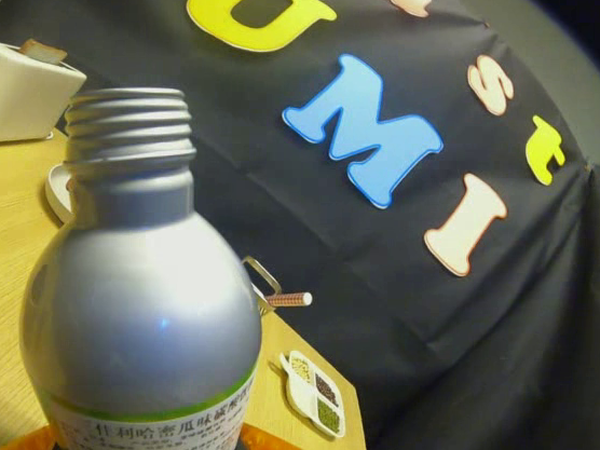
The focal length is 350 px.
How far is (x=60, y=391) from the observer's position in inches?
2.17

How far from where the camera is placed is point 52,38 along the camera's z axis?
635 millimetres

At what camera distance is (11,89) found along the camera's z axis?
340 millimetres

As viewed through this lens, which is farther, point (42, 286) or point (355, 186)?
point (355, 186)

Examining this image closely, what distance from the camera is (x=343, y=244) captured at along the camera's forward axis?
80.9 cm

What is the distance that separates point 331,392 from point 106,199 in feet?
1.88

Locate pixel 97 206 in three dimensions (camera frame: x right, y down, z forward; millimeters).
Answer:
(-42, -6, 66)

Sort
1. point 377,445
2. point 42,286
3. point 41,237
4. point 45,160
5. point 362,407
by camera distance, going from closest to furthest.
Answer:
1. point 42,286
2. point 41,237
3. point 45,160
4. point 377,445
5. point 362,407

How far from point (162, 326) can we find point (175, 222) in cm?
2.7

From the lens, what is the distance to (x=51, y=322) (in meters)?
0.06

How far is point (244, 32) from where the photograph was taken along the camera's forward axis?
71.4 centimetres

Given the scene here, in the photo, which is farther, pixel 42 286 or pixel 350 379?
pixel 350 379

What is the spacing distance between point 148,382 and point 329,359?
2.838 feet

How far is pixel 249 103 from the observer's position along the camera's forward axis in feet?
2.44

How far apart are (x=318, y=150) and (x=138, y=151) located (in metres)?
0.74

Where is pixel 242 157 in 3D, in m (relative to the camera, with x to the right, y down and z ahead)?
(-0.116, -0.170, 0.759)

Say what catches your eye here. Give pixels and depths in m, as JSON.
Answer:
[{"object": "bottle", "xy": [140, 316], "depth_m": 0.061}, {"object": "cream toaster", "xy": [9, 90], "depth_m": 0.338}]

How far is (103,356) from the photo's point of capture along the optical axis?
2.20 inches
